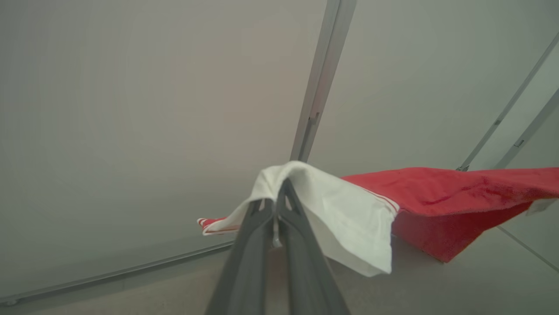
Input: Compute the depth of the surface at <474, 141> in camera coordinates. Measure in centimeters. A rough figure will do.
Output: 105 centimeters.
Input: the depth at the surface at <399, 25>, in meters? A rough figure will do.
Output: 0.46 meters.
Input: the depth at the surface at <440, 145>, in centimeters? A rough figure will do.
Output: 91 centimeters.
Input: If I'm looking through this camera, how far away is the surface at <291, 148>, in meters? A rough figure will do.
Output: 0.56 meters.
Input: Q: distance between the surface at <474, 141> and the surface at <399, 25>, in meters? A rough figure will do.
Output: 0.95 meters.
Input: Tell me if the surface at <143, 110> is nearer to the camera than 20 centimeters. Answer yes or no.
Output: No.
